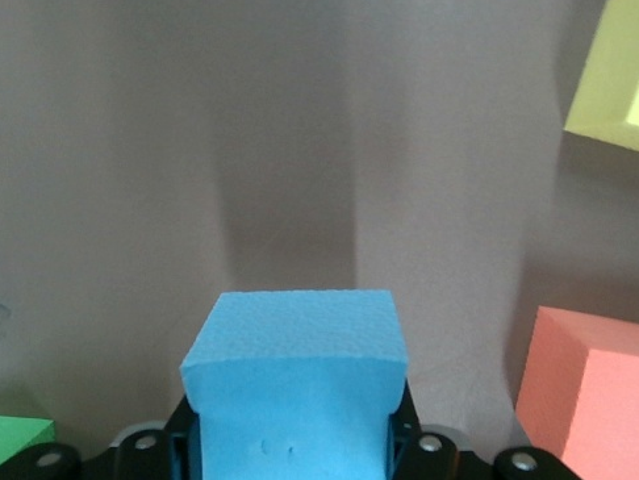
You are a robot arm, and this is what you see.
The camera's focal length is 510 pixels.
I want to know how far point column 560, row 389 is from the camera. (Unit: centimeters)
21.6
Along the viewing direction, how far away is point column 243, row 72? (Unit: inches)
9.8
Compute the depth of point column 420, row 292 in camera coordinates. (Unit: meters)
0.260
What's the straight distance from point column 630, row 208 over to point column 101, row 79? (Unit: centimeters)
27.1
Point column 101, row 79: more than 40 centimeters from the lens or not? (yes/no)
no
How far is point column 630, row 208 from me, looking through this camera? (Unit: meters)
0.244
